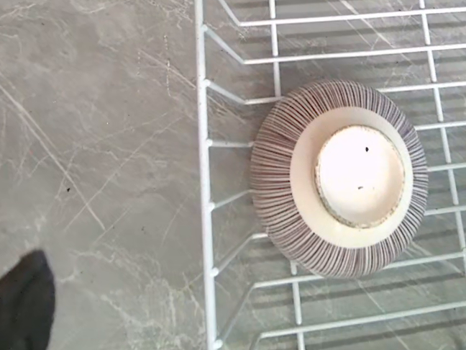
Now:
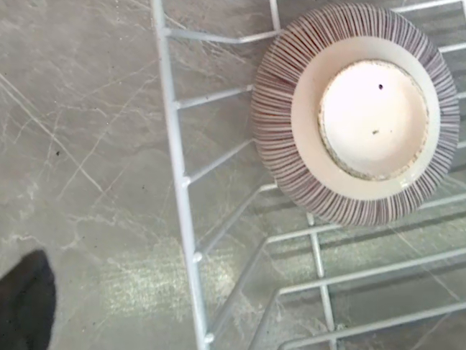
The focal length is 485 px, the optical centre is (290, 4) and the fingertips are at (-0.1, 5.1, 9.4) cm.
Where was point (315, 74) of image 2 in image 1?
[313, 133]
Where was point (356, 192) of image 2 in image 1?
[341, 239]
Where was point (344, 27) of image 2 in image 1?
[339, 98]
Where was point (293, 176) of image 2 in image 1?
[285, 223]
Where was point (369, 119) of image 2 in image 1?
[356, 176]
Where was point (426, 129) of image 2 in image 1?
[402, 188]
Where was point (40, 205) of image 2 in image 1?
[45, 237]
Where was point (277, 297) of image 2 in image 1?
[256, 344]
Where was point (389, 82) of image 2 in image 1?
[374, 146]
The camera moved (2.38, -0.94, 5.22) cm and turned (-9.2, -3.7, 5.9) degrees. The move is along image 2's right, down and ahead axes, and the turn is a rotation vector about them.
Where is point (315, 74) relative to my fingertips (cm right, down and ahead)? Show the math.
Same point in image 1: (313, 133)
Lens distortion: small
Without the rotation = (313, 133) rotated by (9.2, 3.7, -5.9) degrees = (352, 48)
Shift in x = 352 - 315 = 37 px
Pixels from centre = 352 - 290 = 62 px
Depth = (focal length · move right - pixels from centre · move ahead) / shift = (485 · 2.38 - 62 · 5.22) / 37 = (1154.3 - 323.64) / 37 = 830.66 / 37 = 22.5 cm
Right of the camera ≈ 1.1 cm
Down from the camera ≈ 3.0 cm
Offset = (right, down, depth) - fingertips = (1.1, 3.0, 22.5) - (-0.1, 5.1, 9.4) = (1.2, -2.1, 13.1) cm
Between the fingers? no
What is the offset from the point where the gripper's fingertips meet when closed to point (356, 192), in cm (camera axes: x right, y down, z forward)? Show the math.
Same point in image 1: (341, 239)
Lens distortion: small, but non-square pixels can throw off triangulation
Depth ≈ 22.0 cm
Right of the camera ≈ 3.0 cm
Down from the camera ≈ 8.0 cm
Offset = (right, down, depth) - fingertips = (3.0, 8.0, 22.0) - (-0.1, 5.1, 9.4) = (3.1, 2.9, 12.6) cm
Between the fingers? no
